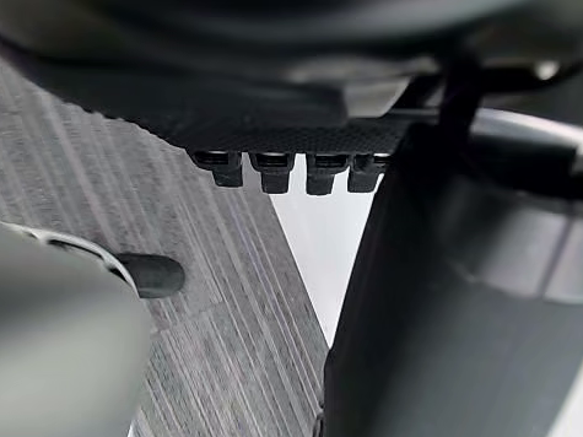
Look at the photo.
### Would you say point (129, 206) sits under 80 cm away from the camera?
yes

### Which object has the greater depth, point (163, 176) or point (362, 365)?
point (163, 176)

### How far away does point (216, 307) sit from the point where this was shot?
about 63.6 cm

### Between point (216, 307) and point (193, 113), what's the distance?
about 61.2 cm

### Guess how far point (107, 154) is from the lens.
about 57.7 cm

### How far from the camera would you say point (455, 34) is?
about 4.5 cm

